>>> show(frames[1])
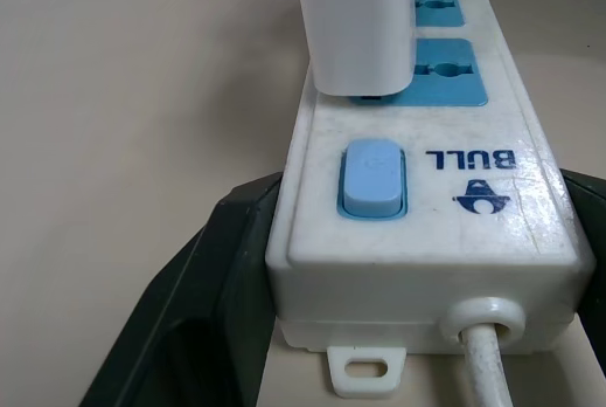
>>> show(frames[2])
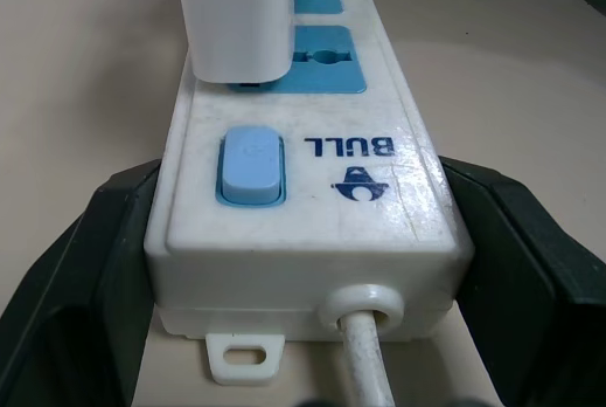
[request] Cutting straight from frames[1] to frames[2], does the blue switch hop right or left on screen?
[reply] left
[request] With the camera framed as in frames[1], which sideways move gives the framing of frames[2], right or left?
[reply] right
